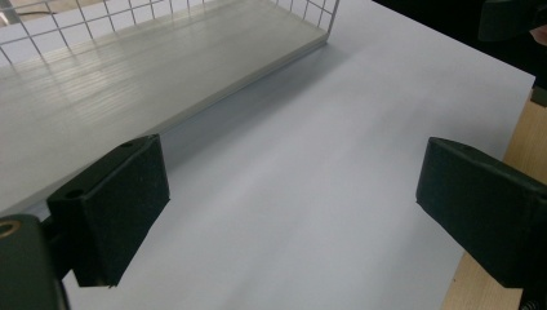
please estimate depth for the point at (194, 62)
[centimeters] It's roughly 29.5 cm from the lens.
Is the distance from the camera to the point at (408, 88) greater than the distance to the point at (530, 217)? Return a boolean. true
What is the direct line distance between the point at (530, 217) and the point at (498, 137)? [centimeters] I'd say 31.7 cm.
